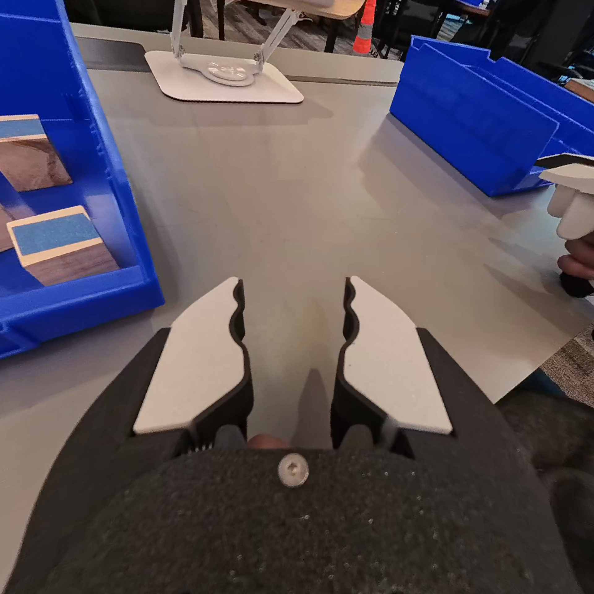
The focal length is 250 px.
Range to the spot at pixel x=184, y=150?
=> ~28.9 cm
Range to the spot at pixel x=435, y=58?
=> ~37.6 cm
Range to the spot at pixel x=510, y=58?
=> ~259.2 cm
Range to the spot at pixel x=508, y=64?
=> ~45.6 cm
